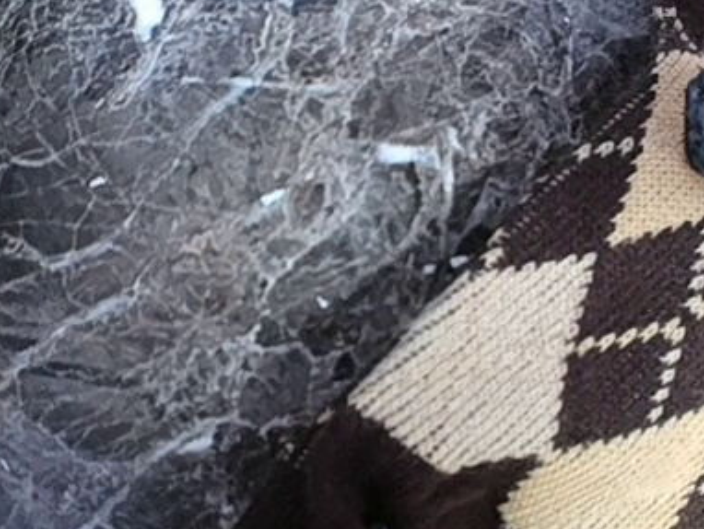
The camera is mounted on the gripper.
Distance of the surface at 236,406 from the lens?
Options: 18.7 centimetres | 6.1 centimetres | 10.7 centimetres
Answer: 10.7 centimetres
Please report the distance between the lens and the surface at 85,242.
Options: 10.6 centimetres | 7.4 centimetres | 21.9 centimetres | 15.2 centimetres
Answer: 10.6 centimetres
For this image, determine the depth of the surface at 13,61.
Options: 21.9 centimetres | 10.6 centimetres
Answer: 10.6 centimetres
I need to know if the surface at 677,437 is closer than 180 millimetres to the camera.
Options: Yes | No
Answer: Yes
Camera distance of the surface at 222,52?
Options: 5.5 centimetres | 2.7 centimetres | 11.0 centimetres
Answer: 11.0 centimetres
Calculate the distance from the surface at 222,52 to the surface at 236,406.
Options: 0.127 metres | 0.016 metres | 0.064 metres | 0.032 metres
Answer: 0.064 metres
